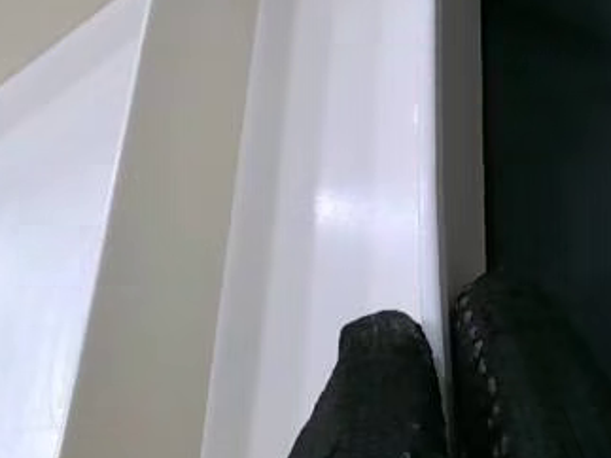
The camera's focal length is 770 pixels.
Where along the depth axis is point 309,80, counting from the camera? Answer: 15.2 cm, roughly.
How far from the camera would you say point 82,146 is? Answer: 19.6 cm from the camera.
Point 133,110: more than 8 cm from the lens or not? Answer yes or no. Answer: Yes.
What is the true 3D distance from point 188,394 to point 82,146? Answer: It's about 9.0 cm.
If you stretched a string from point 309,80 straight to point 21,97, how long would it be? Answer: They're about 9.9 cm apart.
